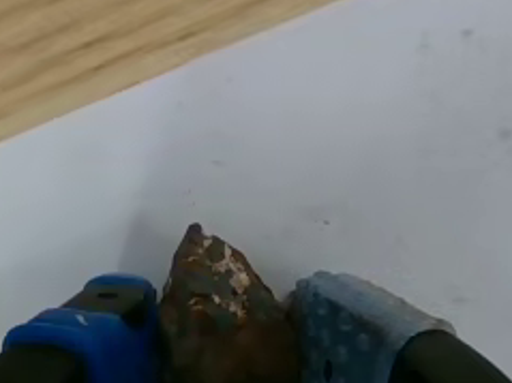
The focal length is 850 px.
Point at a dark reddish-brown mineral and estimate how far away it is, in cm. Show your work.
Position in the image: (232, 360)
Opposite edges: (164, 337), (295, 333)
Size in the image = √((295 - 164)² + (337 - 333)²) = 131 px
Physical size ≈ 1.9 cm
Distance = focal length · physical size / size in the image = 850 · 1.9 / 131 = 12.3 cm
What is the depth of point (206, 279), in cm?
12.0
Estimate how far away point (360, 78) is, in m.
0.108
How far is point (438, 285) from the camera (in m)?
0.117
